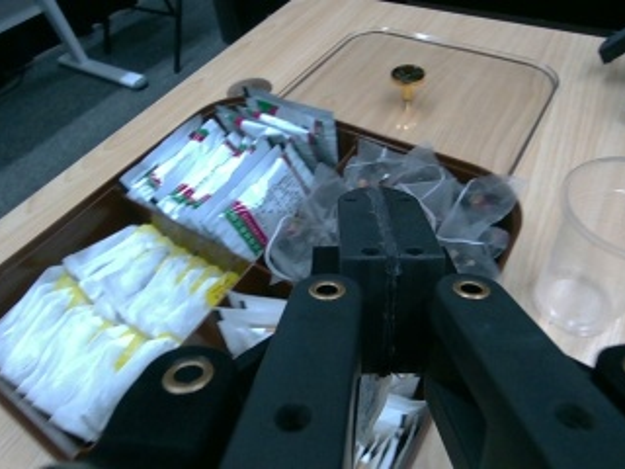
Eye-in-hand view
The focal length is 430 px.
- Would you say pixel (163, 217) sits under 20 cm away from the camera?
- nope
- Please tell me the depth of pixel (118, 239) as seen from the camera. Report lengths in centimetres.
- ~30.4 cm
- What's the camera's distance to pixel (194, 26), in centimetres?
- ~210.7 cm
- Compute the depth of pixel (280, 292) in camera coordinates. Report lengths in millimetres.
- ~247 mm
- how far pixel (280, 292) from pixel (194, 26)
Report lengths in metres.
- ~2.205 m
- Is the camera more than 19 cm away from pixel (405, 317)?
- nope
